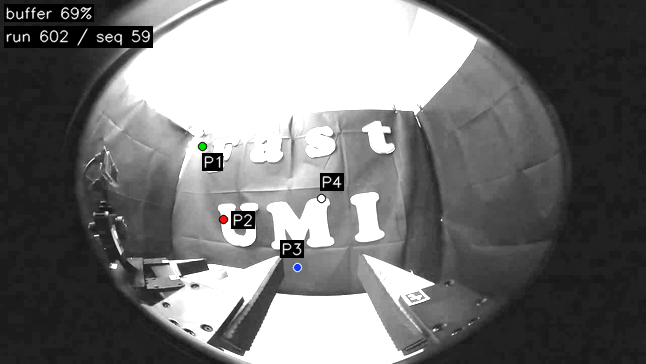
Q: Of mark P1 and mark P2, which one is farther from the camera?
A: mark P1
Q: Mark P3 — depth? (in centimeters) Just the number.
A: 82.8
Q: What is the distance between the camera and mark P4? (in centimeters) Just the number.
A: 91.7
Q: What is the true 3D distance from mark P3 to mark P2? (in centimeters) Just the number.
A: 57.8
